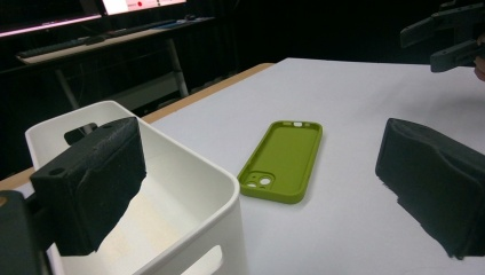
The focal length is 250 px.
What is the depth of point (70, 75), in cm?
164.1
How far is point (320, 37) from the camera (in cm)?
136.0
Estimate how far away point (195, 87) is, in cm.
257.2
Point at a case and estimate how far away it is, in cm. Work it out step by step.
Position in the image: (283, 160)
Edges: (254, 151), (313, 168)
Size in pixels = √((313 - 254)² + (168 - 151)²) = 61 px
Real size ≈ 8.0 cm
Depth = focal length × real size / size in pixels = 250 × 8.0 / 61 = 32.8 cm
